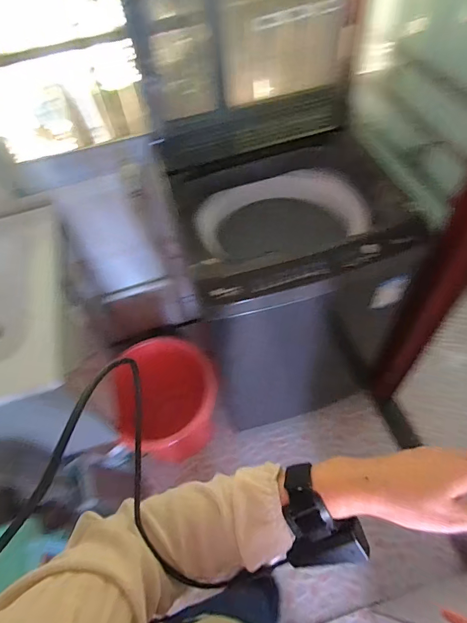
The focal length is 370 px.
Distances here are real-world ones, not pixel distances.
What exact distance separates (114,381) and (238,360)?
46.8 centimetres

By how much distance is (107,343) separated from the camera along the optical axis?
1654 millimetres

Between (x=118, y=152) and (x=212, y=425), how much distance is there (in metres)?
1.093

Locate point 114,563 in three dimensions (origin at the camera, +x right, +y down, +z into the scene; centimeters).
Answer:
(-8.7, 18.5, 27.5)

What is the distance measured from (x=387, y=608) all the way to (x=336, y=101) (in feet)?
5.295

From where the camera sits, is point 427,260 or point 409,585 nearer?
point 427,260

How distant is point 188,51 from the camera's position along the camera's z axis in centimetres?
112.6

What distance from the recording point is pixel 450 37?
48.44 inches

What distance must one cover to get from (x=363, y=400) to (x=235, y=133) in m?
1.087

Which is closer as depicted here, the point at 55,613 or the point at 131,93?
the point at 55,613

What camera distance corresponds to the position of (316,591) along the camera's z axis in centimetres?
118.5

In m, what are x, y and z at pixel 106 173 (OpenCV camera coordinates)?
(-0.469, -0.509, 1.377)

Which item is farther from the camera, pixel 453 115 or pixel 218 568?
pixel 453 115

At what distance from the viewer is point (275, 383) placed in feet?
4.888

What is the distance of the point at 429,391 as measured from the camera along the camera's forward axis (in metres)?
1.695

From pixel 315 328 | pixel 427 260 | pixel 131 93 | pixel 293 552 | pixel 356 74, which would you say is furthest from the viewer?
pixel 315 328

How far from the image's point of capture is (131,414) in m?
1.369

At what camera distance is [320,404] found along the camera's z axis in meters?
1.500

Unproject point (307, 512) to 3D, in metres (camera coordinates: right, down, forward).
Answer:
(0.063, 0.170, 0.317)

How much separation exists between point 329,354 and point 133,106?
3.623 ft

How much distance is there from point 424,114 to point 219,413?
1161 mm

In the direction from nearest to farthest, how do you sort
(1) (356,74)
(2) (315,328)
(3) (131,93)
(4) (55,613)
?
1. (4) (55,613)
2. (1) (356,74)
3. (3) (131,93)
4. (2) (315,328)

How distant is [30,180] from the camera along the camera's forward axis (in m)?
1.216
